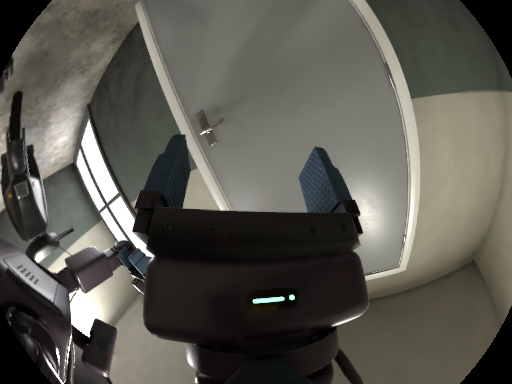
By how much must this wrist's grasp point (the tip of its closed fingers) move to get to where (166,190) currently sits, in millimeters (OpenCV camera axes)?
(-41, 26, -50)

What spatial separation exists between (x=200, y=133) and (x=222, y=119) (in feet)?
0.35

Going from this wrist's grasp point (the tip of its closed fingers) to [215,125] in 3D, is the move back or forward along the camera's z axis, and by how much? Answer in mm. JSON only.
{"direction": "forward", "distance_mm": 423}

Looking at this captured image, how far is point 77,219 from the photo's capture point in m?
1.57

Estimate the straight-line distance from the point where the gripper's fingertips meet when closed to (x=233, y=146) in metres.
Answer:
0.54

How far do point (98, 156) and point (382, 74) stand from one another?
2.22 meters

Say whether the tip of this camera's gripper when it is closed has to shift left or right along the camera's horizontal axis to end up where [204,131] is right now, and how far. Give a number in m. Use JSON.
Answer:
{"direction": "left", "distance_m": 0.184}

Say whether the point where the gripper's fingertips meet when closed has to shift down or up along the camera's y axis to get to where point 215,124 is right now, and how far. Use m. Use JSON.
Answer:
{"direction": "up", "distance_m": 0.211}

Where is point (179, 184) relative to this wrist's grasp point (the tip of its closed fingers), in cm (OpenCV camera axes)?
(-4.5, 2.2, -2.6)

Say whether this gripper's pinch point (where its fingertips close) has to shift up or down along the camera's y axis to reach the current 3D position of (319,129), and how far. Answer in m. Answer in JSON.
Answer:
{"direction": "up", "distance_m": 0.185}

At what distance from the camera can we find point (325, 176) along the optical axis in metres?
0.11

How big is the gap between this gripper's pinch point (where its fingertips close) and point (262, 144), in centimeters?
49.7

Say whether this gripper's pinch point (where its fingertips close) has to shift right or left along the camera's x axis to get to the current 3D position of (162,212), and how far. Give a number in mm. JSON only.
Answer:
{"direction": "left", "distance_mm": 33}

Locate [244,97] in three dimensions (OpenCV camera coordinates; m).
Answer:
(-0.041, -0.337, 0.536)

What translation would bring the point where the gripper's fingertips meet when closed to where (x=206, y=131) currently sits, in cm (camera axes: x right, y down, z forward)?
(-17.6, -19.4, 44.2)

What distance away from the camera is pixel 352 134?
487 millimetres

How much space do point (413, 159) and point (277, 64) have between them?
1.956 feet

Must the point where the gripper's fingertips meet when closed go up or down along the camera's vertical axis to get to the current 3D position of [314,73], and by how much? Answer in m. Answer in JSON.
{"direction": "up", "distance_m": 0.358}

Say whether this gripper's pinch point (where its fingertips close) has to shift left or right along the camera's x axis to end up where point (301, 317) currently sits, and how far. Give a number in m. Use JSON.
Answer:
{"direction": "right", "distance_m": 0.021}

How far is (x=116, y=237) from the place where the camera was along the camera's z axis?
1.99 metres
